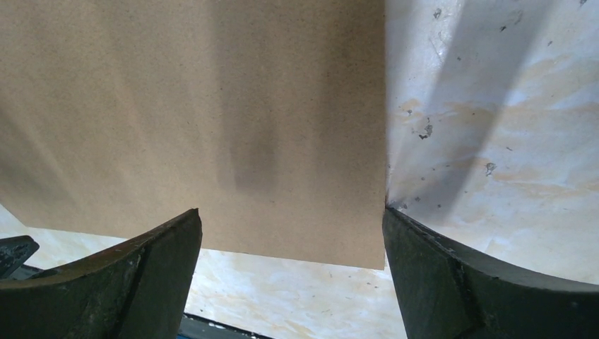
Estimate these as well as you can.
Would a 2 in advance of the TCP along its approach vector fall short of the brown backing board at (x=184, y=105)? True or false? False
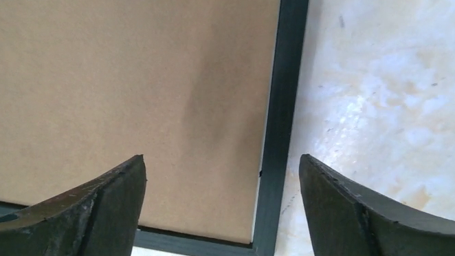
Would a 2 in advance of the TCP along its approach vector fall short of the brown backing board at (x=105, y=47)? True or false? True
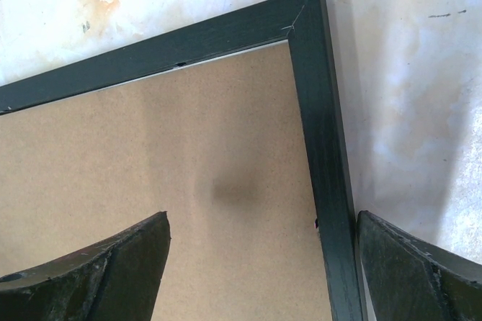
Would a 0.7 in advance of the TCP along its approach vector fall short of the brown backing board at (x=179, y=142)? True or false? True
